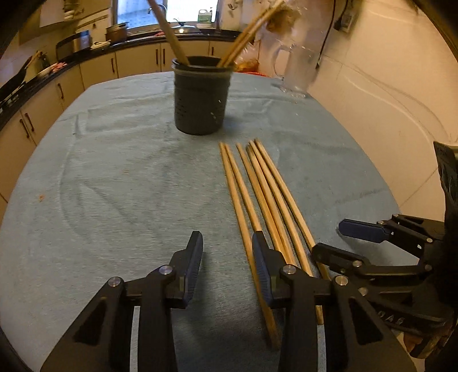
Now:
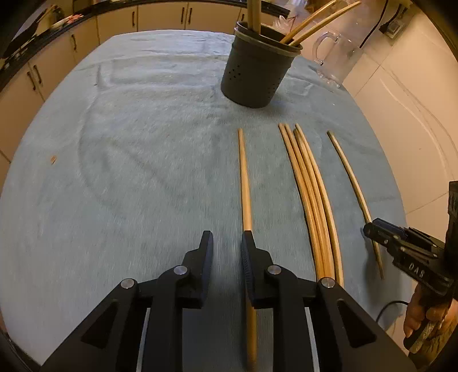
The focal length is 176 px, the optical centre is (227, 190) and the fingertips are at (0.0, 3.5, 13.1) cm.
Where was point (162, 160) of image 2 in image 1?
[121, 192]
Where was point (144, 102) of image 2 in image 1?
[110, 145]
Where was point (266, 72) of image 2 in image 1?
[205, 99]
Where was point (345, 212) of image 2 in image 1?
[314, 215]
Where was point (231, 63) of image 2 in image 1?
[175, 98]
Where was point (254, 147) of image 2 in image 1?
[202, 170]
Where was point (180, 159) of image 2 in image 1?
[135, 190]
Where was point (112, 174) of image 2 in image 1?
[83, 208]
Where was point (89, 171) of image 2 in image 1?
[67, 206]
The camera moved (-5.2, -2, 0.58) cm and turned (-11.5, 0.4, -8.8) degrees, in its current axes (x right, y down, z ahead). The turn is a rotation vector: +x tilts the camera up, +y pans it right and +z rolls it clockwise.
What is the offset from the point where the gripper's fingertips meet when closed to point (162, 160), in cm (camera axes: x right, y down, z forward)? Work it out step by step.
In image 1: (121, 192)
Lens distortion: too large to triangulate
Estimated depth ~ 15.4 cm
Right of the camera ~ -6.0 cm
Down from the camera ~ -2.8 cm
Offset = (right, down, depth) - fingertips = (-6.0, -2.8, 15.4) - (0.0, 3.5, 13.1) = (-6.0, -6.3, 2.3) cm
If I closed now, would that point be between the fingertips? no
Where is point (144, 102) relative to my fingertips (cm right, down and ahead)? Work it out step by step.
In image 1: (110, 145)
Lens distortion: too large to triangulate
Estimated depth ~ 17.9 cm
Right of the camera ~ -10.3 cm
Down from the camera ~ -10.9 cm
Offset = (right, down, depth) - fingertips = (-10.3, -10.9, 17.9) - (0.0, 3.5, 13.1) = (-10.3, -14.4, 4.8) cm
If I closed now, would that point be between the fingertips? no
